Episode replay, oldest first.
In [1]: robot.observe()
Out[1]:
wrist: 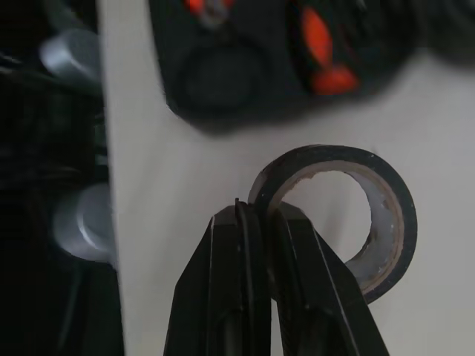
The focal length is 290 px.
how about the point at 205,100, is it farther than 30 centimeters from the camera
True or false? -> false
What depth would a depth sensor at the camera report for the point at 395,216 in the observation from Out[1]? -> about 8.8 centimeters
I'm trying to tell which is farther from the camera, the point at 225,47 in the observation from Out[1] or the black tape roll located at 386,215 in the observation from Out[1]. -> the point at 225,47 in the observation from Out[1]
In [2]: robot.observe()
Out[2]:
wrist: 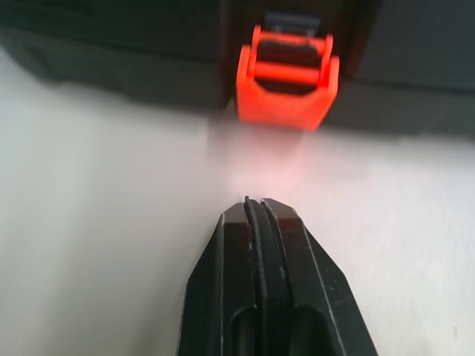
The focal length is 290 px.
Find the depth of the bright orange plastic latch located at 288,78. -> about 8.2 centimeters
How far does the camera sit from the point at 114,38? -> about 8.3 centimeters
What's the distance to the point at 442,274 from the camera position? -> about 9.5 centimeters
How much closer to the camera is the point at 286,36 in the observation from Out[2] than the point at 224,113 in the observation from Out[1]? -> 9.3 centimeters
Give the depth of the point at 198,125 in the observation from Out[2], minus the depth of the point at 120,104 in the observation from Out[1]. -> -10.0 centimeters
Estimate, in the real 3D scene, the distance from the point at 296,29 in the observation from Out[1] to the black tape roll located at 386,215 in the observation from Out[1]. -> about 12.3 centimeters
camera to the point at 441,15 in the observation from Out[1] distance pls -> about 14.6 centimeters
